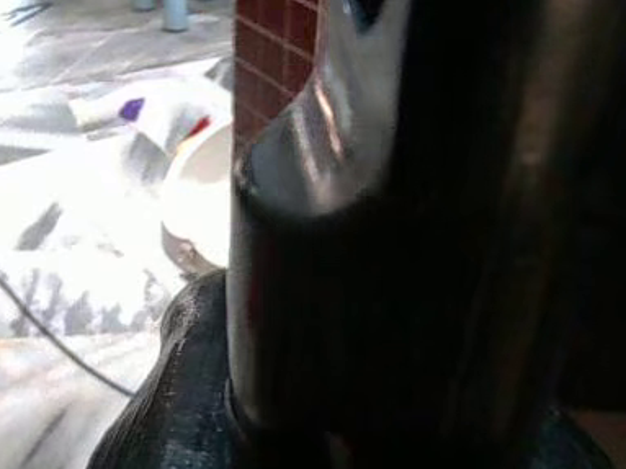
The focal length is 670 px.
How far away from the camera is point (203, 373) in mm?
64

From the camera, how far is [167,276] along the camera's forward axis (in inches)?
48.24

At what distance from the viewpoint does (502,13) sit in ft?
0.186

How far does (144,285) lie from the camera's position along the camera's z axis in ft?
3.953

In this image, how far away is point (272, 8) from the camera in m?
0.702

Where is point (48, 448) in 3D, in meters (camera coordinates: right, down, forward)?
(-0.384, 0.310, 0.922)

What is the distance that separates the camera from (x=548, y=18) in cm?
5.7

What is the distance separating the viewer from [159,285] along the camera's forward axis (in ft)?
3.962

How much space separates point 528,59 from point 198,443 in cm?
4.4

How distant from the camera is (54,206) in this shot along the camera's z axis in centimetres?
137.2

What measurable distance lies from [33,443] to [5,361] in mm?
176

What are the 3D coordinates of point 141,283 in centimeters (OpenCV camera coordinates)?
(-31.8, 9.1, 120.8)

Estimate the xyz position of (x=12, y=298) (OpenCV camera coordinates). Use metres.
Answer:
(-0.540, 0.114, 1.154)

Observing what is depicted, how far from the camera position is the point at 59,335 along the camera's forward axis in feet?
3.587
